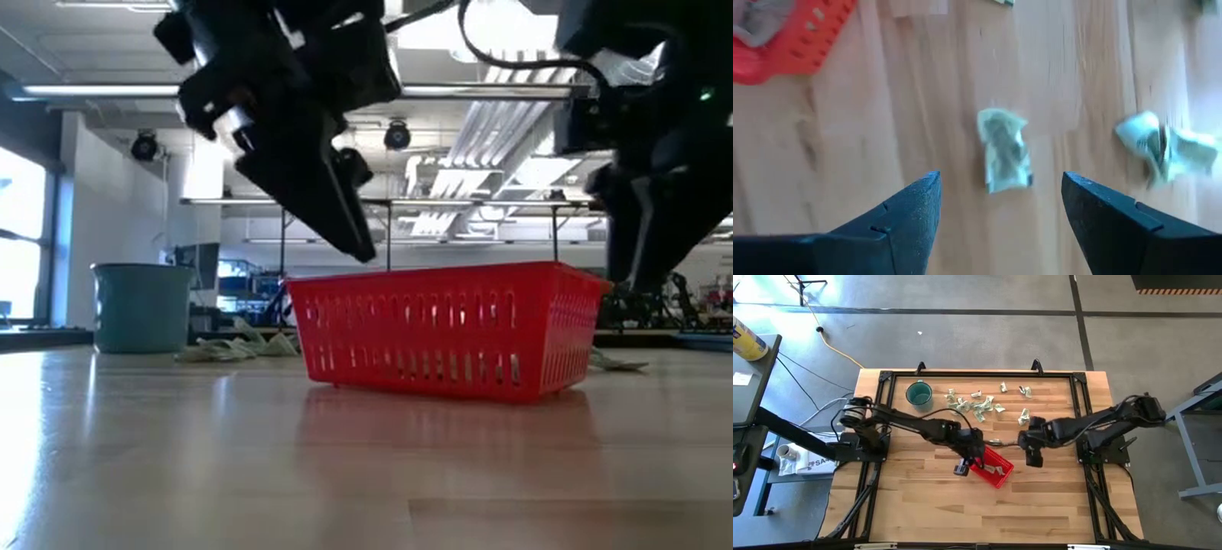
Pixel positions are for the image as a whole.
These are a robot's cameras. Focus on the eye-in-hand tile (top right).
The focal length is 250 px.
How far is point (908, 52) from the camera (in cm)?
16.1
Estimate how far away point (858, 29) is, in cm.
15.5
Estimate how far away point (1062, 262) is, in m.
0.18
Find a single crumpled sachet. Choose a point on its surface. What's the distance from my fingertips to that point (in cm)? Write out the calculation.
Where the fingertips would meet: pixel (1004, 181), depth ≈ 10.9 cm
Single crumpled sachet: pixel (1004, 160), depth ≈ 16.8 cm
Ahead = object depth - fingertip depth = 16.8 - 10.9 = 5.9 cm
Right of the fingertips ≈ 0.5 cm
Down from the fingertips ≈ -0.4 cm
Straight-line distance = sqrt(ahead^2 + right^2 + down^2) = sqrt(5.9^2 + 0.5^2 + (-0.4)^2) = 5.9 cm
